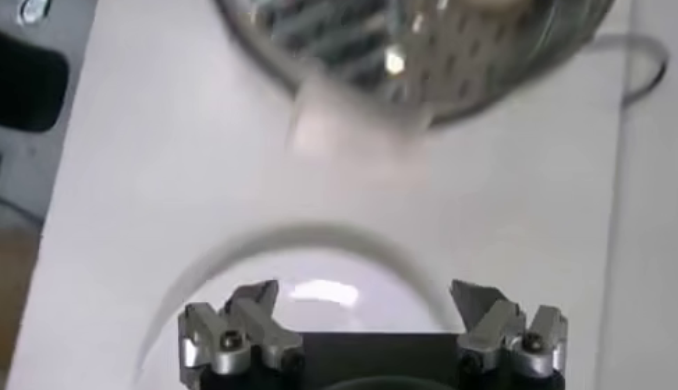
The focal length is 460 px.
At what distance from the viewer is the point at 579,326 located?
502 mm

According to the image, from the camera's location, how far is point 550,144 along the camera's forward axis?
51.0 cm

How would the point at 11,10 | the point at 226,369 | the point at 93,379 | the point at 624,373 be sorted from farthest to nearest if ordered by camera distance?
the point at 11,10 > the point at 624,373 > the point at 93,379 > the point at 226,369

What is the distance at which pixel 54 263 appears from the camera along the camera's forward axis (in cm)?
43.4

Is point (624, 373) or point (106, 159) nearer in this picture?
point (106, 159)

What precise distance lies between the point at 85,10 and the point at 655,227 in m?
1.09

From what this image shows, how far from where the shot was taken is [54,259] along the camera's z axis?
434mm

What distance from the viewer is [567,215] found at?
508mm

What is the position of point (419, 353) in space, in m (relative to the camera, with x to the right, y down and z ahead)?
(0.027, 0.053, 0.155)

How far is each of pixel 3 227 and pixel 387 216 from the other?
822 mm

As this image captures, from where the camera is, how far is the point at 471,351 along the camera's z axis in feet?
0.48

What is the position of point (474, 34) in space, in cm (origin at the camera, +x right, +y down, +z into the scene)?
(10.7, -12.7, 35.4)

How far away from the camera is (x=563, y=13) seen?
1.001ft

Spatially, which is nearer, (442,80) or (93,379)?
(442,80)

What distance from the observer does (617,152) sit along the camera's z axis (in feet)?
1.70

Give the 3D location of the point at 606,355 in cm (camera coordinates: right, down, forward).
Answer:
(29.6, 17.7, 50.1)

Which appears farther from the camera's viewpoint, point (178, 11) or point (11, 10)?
point (11, 10)

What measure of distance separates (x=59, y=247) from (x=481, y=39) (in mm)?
423

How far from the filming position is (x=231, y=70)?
0.46 m

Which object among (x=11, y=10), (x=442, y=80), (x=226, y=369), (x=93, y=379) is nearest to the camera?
(x=226, y=369)

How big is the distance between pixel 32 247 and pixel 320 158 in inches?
38.21

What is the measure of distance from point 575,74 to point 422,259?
0.924ft

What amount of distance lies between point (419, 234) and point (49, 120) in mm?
802
